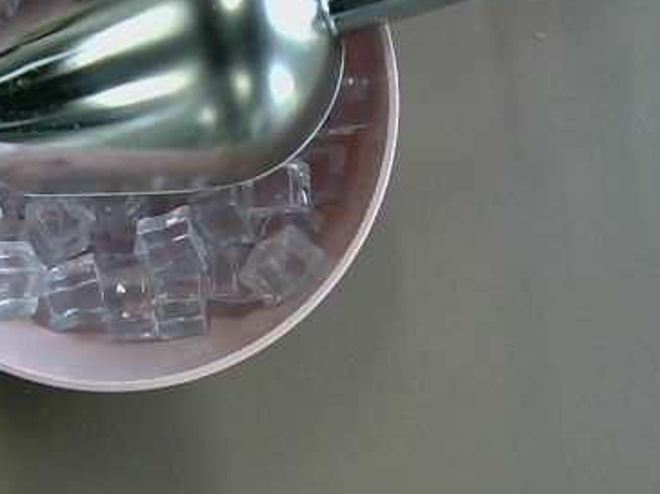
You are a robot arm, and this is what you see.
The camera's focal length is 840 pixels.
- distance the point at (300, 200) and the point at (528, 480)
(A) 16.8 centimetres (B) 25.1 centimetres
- A
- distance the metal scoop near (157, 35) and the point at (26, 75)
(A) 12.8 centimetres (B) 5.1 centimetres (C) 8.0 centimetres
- B
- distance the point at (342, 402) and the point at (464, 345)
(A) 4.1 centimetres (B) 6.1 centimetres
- B
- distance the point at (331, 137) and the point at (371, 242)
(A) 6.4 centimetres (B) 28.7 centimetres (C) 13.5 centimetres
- A
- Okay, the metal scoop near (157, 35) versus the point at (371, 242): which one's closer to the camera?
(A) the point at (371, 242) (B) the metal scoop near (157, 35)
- B
